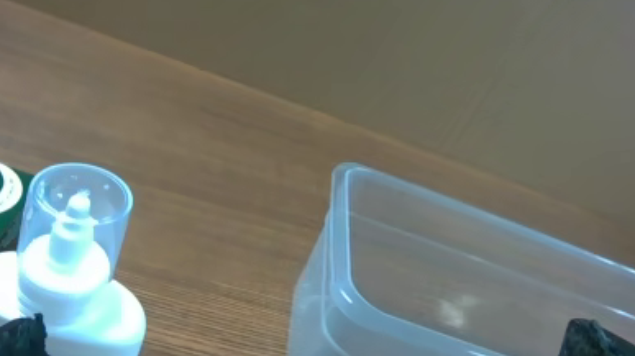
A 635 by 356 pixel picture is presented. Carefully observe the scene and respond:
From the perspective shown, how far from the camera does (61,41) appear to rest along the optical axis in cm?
52.1

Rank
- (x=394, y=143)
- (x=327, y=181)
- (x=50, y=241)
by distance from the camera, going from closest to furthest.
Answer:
(x=50, y=241) < (x=327, y=181) < (x=394, y=143)

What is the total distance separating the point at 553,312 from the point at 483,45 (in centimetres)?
31.3

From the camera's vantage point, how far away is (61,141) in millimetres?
394

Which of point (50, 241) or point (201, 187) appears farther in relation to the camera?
point (201, 187)

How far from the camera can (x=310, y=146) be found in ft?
1.793

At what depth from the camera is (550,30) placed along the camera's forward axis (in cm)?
57.8

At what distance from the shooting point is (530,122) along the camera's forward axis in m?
0.641

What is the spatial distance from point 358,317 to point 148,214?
19.1 centimetres

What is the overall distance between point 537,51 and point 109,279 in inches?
21.69

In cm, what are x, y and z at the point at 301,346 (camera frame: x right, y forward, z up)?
(-0.9, 28.7, -9.0)

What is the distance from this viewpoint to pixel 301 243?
1.340ft

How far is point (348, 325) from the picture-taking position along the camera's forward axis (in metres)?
0.242

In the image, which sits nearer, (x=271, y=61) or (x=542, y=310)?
(x=542, y=310)

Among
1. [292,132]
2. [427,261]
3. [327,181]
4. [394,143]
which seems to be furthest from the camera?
[394,143]

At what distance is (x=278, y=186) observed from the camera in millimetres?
463

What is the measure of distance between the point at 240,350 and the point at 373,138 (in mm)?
368

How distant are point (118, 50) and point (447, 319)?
0.418m

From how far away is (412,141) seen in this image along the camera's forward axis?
653mm

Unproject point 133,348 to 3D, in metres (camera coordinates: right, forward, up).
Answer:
(-0.062, 0.179, -0.057)

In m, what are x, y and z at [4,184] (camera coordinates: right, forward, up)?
(-0.180, 0.300, -0.004)

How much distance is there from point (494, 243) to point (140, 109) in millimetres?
320

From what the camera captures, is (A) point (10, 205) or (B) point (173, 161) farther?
(B) point (173, 161)
